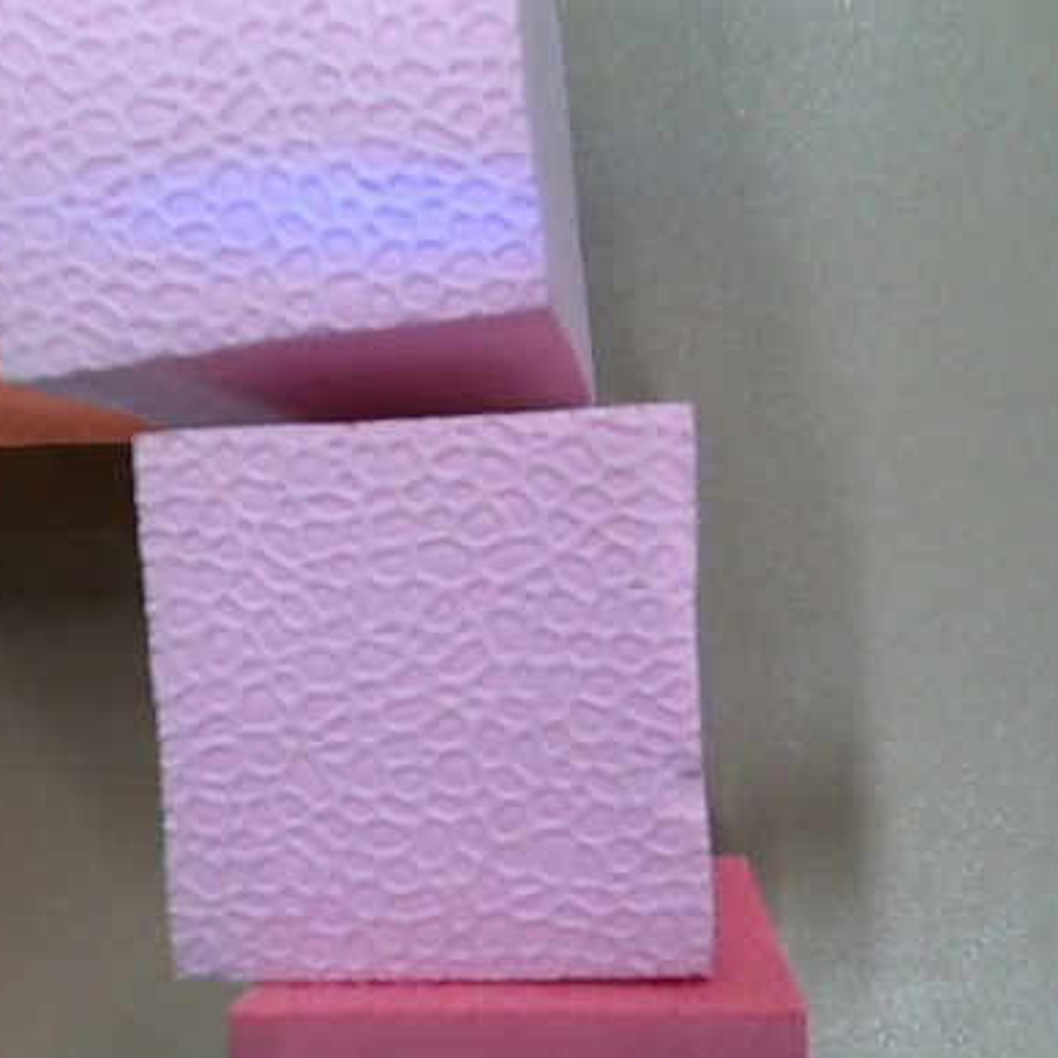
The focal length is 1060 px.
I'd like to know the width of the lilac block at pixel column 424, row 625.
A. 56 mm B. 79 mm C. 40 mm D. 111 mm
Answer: A
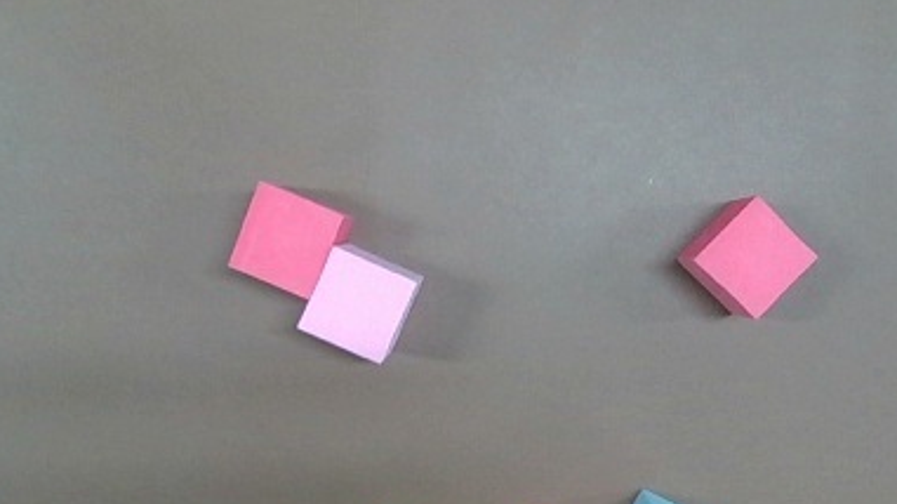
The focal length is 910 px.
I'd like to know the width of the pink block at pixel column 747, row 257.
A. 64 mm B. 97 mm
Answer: A
